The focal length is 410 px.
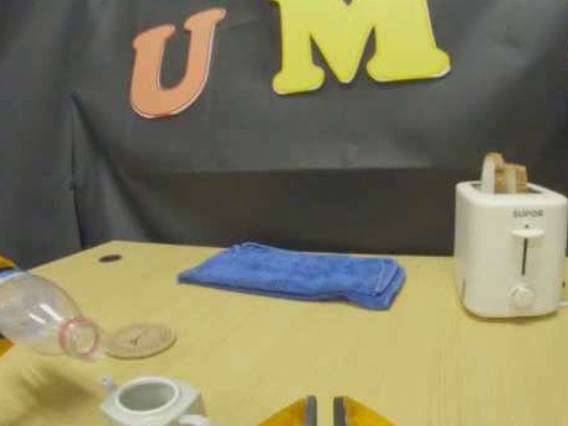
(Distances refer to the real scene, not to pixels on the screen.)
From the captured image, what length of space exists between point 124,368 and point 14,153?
99.7 cm

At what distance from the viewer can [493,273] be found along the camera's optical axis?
0.39 m

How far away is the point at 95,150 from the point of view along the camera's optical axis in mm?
1098

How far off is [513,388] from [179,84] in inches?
38.12

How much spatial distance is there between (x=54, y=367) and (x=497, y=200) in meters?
0.55

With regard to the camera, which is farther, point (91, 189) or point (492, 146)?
point (91, 189)

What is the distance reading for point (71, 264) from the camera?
31.49 inches

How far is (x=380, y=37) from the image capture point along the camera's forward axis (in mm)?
637

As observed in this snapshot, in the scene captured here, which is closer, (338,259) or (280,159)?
(338,259)

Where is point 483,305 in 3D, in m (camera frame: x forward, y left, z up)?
(0.405, -0.230, -0.122)

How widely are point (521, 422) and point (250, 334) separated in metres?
0.32

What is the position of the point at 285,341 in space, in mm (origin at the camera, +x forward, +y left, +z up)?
(426, 1, -165)

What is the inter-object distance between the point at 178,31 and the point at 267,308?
0.85m

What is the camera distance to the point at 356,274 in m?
0.58

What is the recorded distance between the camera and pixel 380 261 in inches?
24.68

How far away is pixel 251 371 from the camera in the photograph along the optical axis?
0.37 meters

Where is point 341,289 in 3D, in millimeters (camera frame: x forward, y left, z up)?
(528, -78, -119)

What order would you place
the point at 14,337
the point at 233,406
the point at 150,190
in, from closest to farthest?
the point at 14,337 → the point at 233,406 → the point at 150,190

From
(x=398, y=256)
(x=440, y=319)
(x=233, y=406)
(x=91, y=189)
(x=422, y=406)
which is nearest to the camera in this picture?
(x=422, y=406)

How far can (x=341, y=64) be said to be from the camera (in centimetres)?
69.5

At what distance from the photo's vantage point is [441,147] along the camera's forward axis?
0.61 m

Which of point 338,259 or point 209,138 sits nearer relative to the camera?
point 338,259

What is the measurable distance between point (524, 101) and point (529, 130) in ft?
0.17
